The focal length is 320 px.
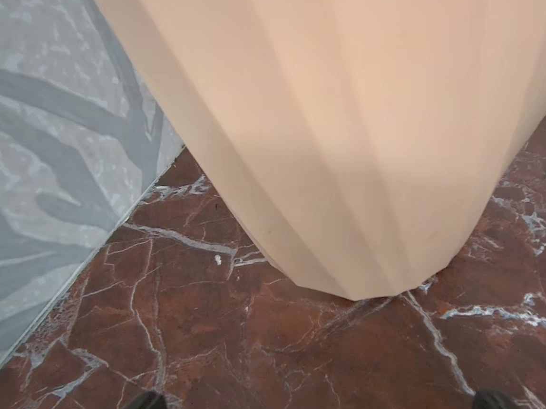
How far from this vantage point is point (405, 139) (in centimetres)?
8.6

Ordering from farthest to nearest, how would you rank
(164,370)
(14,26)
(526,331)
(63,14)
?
(63,14) > (14,26) > (164,370) > (526,331)

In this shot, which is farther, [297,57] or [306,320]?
[306,320]

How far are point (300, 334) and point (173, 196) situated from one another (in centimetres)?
16.7

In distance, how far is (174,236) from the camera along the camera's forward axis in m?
0.256

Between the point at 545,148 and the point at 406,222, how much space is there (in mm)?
203

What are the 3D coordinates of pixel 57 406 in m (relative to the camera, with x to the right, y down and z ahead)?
(-0.116, 0.104, 0.187)

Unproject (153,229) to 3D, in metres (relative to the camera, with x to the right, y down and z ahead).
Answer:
(-0.092, 0.019, 0.267)

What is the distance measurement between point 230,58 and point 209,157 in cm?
5.0

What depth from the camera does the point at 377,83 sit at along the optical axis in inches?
2.92

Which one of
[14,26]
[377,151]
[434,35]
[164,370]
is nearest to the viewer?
[434,35]

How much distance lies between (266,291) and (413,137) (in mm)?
143

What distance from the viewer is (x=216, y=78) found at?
0.087m

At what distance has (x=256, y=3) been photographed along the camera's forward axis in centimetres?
6.8

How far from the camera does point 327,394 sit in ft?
0.505

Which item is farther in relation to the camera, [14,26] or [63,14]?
[63,14]

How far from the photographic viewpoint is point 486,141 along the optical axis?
0.306 ft

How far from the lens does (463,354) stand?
0.489 feet

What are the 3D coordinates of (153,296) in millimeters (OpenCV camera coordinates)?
(-78, 58, 222)

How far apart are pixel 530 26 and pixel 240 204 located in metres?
0.111

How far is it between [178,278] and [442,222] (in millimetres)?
173

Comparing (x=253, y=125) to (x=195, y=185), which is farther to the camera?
(x=195, y=185)

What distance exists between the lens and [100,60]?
1.077 ft
